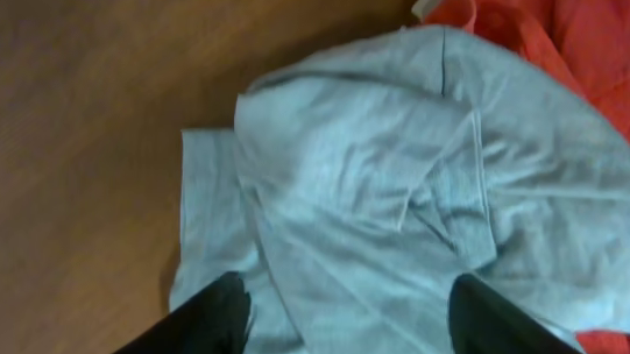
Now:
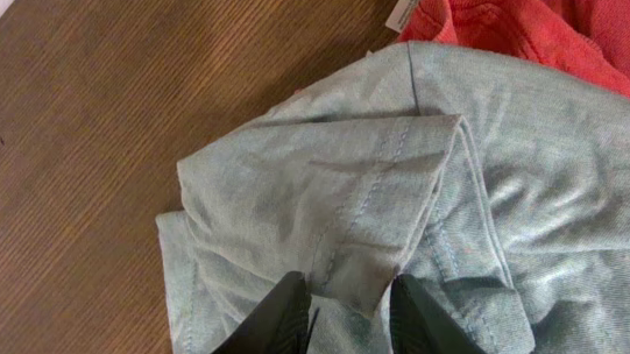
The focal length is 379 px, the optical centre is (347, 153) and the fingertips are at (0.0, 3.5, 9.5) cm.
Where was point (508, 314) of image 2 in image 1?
[480, 236]
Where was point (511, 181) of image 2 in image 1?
[499, 142]
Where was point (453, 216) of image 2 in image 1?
[455, 156]
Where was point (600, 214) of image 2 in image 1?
[552, 172]
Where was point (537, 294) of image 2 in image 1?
[502, 223]
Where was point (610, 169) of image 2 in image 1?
[563, 144]
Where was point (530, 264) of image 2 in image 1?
[502, 201]
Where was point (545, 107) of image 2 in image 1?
[529, 94]
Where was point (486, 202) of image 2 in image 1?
[480, 152]
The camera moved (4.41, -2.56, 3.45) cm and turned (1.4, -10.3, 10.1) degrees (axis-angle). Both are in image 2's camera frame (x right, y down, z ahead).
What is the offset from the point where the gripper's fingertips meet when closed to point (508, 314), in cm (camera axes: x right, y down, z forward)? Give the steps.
In image 1: (480, 236)
Lens distortion: small
Corrected for the turn = (480, 236) rotated by (-1.4, 10.3, -10.1) degrees = (578, 220)
Parallax in y = 220 - 314 = -94 px
Pixels from centre = 220 - 153 = 67 px
Depth = (focal length * move down - pixels from centre * move ahead) / parallax = (379 * (-2.56) - 67 * 3.45) / (-94) = (-970.24 - 231.15) / (-94) = -1201.39 / (-94) = 12.8 cm
Right of the camera = (x - centre x) * depth / focal length = (508 - 347) * 12.8 / 379 = 5.4 cm
Down from the camera = (y - centre y) * depth / focal length = (314 - 153) * 12.8 / 379 = 5.4 cm
Offset = (right, down, depth) - fingertips = (5.4, 5.4, 12.8) - (0.0, 3.5, 9.5) = (5.4, 1.9, 3.3) cm
Would the fingertips close on that exact spot? no
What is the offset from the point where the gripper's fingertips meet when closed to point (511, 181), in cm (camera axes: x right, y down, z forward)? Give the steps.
In image 1: (499, 142)
Lens distortion: small
Corrected for the turn = (499, 142) rotated by (-1.4, 10.3, -10.1) degrees = (581, 115)
Parallax in x = 581 - 511 = 70 px
Pixels from centre = 581 - 347 = 234 px
Depth = (focal length * move right - pixels from centre * move ahead) / parallax = (379 * 4.41 - 234 * 3.45) / 70 = (1671.39 - 807.3) / 70 = 864.09 / 70 = 12.3 cm
Right of the camera = (x - centre x) * depth / focal length = (511 - 347) * 12.3 / 379 = 5.3 cm
Down from the camera = (y - centre y) * depth / focal length = (181 - 153) * 12.3 / 379 = 0.9 cm
Offset = (right, down, depth) - fingertips = (5.3, 0.9, 12.3) - (0.0, 3.5, 9.5) = (5.3, -2.6, 2.8) cm
Would the fingertips close on that exact spot? no
